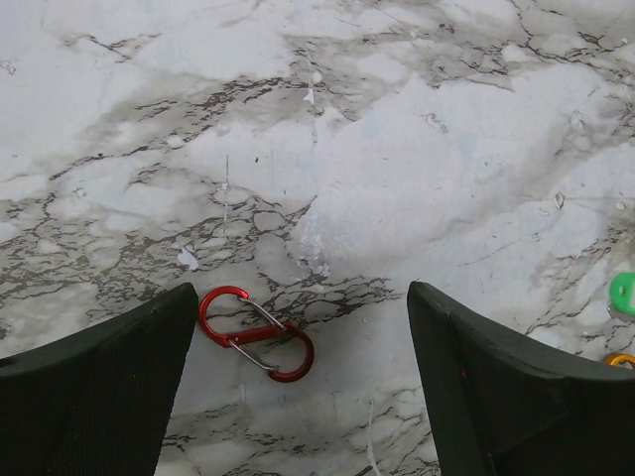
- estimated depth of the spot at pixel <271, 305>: 16.1 centimetres
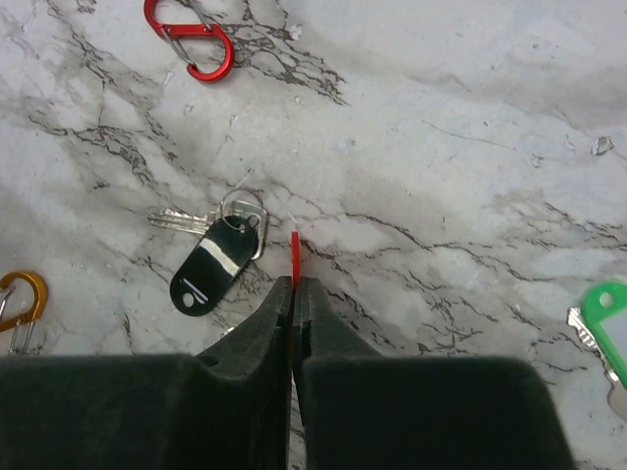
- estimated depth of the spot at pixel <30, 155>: 18.3 centimetres
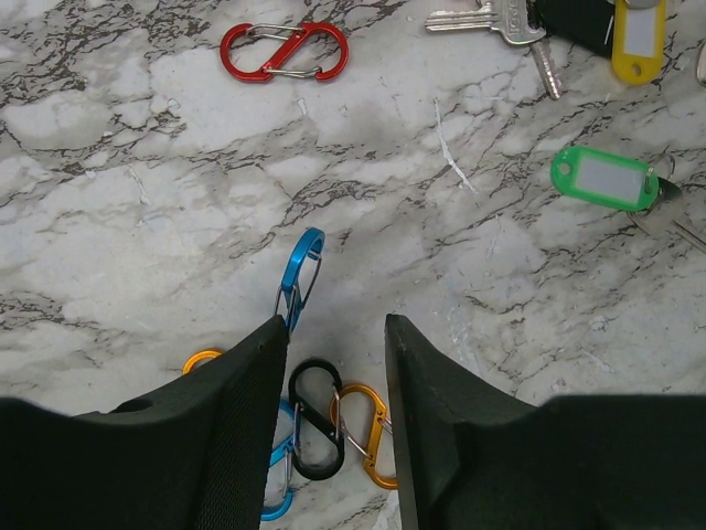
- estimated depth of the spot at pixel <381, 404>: 18.4 centimetres
